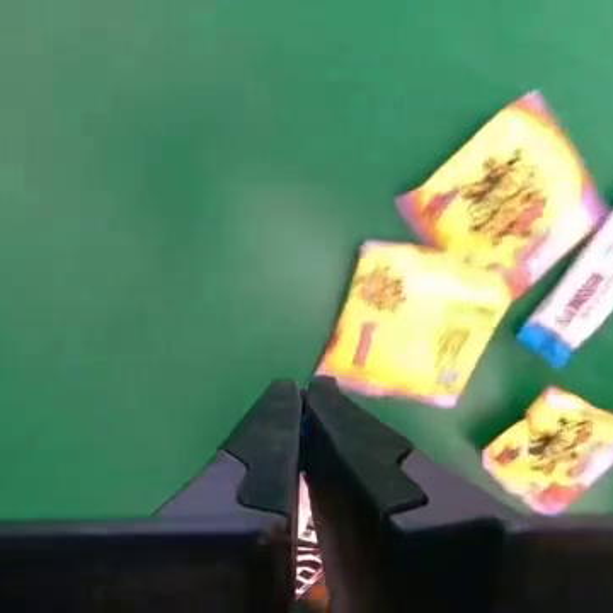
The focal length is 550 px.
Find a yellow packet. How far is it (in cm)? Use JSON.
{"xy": [426, 303], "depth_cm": 26.1}
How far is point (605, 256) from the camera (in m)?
0.262
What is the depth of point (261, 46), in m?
0.225
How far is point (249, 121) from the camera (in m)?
0.234
